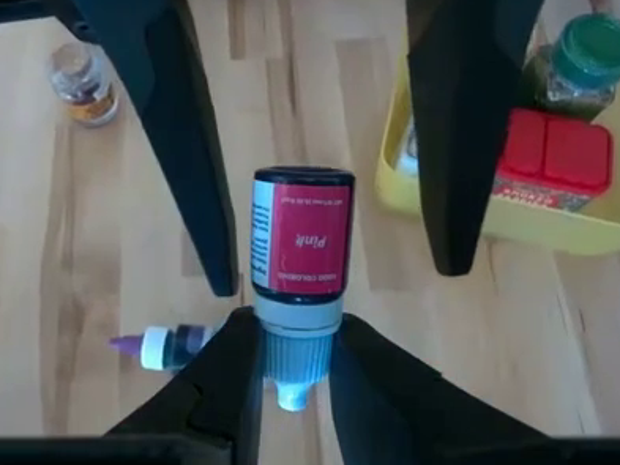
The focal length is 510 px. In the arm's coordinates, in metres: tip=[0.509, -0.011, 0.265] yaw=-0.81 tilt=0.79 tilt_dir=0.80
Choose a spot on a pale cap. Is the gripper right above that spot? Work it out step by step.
Pale cap: at (294, 350)
Going straight down, the gripper lands at: (294, 331)
Gap right in the picture ≈ -0.001 m
Gap up in the picture ≈ -0.007 m
Picture right, in the arm's axes = (cos(yaw), sin(yaw)) = (cos(-0.81), sin(-0.81)) = (0.689, -0.724)
Picture up, in the arm's axes = (-sin(yaw), cos(yaw)) = (0.724, 0.689)
Move = gap right * picture right + gap up * picture up = -0.001 * (0.689, -0.724) + (-0.007) * (0.724, 0.689) = (-0.006, -0.004) m
Target = tip + move = (0.509, -0.011) + (-0.006, -0.004) = (0.503, -0.015) m
Distance to move = sqrt((-0.006)^2 + (-0.004)^2) = 0.007 m
Lined up (within 0.02 m)? 0.007 < 0.02, so yes
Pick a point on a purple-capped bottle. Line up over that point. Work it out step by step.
Purple-capped bottle: at (156, 342)
Going straight down, the gripper lands at: (294, 331)
Gap right in the picture ≈ -0.077 m
Gap up in the picture ≈ 0.051 m (measured in the arm's xy plane; from this camera angle, the point appears below the landing spot)
Picture right, in the arm's axes = (cos(yaw), sin(yaw)) = (cos(-0.81), sin(-0.81)) = (0.689, -0.724)
Picture up, in the arm's axes = (-sin(yaw), cos(yaw)) = (0.724, 0.689)
Move = gap right * picture right + gap up * picture up = -0.077 * (0.689, -0.724) + 0.051 * (0.724, 0.689) = (-0.016, 0.091) m
Target = tip + move = (0.509, -0.011) + (-0.016, 0.091) = (0.493, 0.080) m
Distance to move = sqrt((-0.016)^2 + 0.091^2) = 0.092 m
Lined up before moving (within 0.02 m)? 0.092 >= 0.02, so no
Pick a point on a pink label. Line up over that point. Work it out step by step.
Pink label: at (302, 238)
Going straight down, the gripper lands at: (294, 331)
Gap right in the picture ≈ 0.000 m
Gap up in the picture ≈ 0.009 m
Picture right, in the arm's axes = (cos(yaw), sin(yaw)) = (cos(-0.81), sin(-0.81)) = (0.689, -0.724)
Picture up, in the arm's axes = (-sin(yaw), cos(yaw)) = (0.724, 0.689)
Move = gap right * picture right + gap up * picture up = 0.000 * (0.689, -0.724) + 0.009 * (0.724, 0.689) = (0.007, 0.006) m
Target = tip + move = (0.509, -0.011) + (0.007, 0.006) = (0.516, -0.005) m
Distance to move = sqrt(0.007^2 + 0.006^2) = 0.009 m
Lined up before moving (within 0.02 m)? 0.009 < 0.02, so yes
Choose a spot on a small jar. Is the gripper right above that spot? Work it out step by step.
Small jar: at (78, 81)
Going straight down, the gripper lands at: (294, 331)
Gap right in the picture ≈ -0.142 m
Gap up in the picture ≈ 0.235 m
Picture right, in the arm's axes = (cos(yaw), sin(yaw)) = (cos(-0.81), sin(-0.81)) = (0.689, -0.724)
Picture up, in the arm's axes = (-sin(yaw), cos(yaw)) = (0.724, 0.689)
Move = gap right * picture right + gap up * picture up = -0.142 * (0.689, -0.724) + 0.235 * (0.724, 0.689) = (0.072, 0.265) m
Target = tip + move = (0.509, -0.011) + (0.072, 0.265) = (0.581, 0.254) m
Distance to move = sqrt(0.072^2 + 0.265^2) = 0.275 m
Lined up (within 0.02 m)? 0.275 >= 0.02, so no
